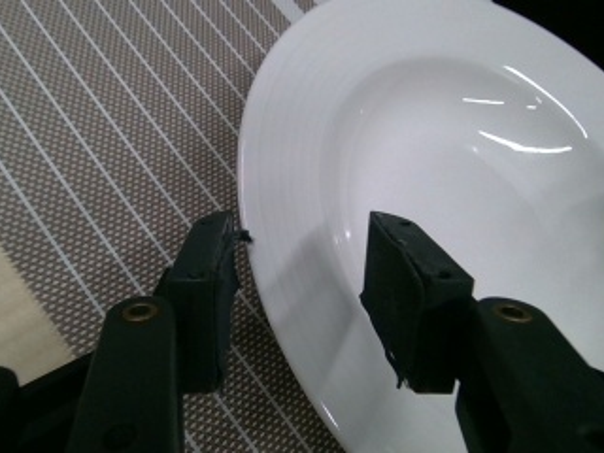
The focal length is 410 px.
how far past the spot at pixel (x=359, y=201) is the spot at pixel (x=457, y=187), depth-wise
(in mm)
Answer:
29 millimeters
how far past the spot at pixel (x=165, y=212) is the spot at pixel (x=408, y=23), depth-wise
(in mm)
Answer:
34 millimeters
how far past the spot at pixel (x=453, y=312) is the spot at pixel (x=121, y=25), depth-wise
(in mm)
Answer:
84 millimeters
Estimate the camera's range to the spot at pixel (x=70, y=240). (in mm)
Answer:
122 millimeters
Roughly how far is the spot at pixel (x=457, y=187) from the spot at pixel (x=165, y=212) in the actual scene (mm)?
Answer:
122 millimeters
